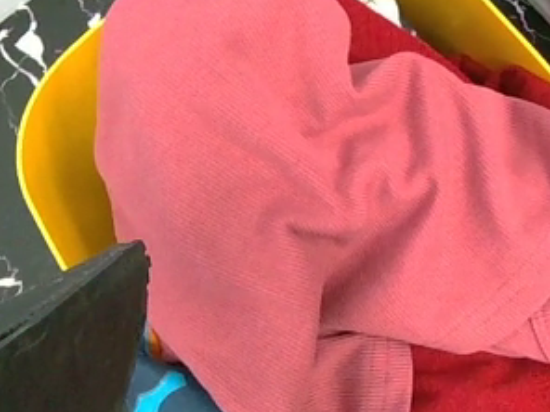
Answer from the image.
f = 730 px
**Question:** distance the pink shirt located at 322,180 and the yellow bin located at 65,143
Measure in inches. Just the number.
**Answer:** 5.5

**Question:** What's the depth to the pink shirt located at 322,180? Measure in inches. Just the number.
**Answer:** 10.3

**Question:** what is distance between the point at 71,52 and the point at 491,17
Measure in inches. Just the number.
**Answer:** 7.2

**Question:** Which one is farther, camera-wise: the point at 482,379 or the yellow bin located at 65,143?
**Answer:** yellow bin located at 65,143

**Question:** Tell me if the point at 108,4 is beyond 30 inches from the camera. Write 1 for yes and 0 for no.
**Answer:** 0

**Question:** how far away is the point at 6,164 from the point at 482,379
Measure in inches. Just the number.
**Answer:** 12.2

